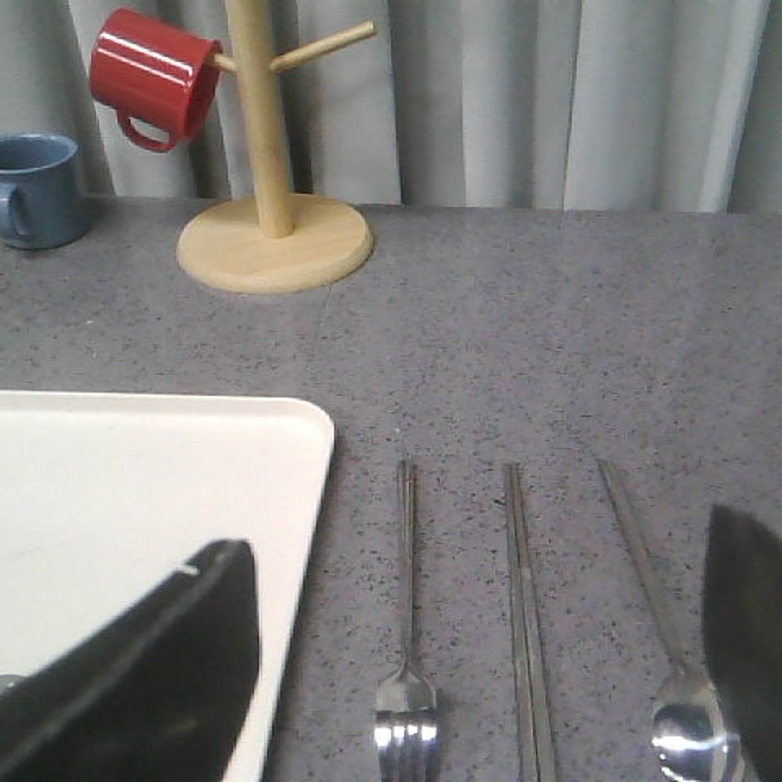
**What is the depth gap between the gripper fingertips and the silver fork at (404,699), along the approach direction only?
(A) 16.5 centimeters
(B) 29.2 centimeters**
A

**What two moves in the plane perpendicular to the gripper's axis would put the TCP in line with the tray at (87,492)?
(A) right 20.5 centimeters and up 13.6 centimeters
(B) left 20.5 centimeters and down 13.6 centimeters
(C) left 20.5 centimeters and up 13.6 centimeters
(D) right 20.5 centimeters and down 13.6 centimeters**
B

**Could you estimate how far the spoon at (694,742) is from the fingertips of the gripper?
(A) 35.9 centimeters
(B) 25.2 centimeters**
B

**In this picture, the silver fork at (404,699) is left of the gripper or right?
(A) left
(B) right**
A

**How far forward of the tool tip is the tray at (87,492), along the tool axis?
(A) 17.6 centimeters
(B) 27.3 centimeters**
B

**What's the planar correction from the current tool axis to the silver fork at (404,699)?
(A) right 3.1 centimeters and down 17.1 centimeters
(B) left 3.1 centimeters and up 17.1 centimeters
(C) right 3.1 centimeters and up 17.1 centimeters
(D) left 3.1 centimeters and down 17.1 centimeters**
D

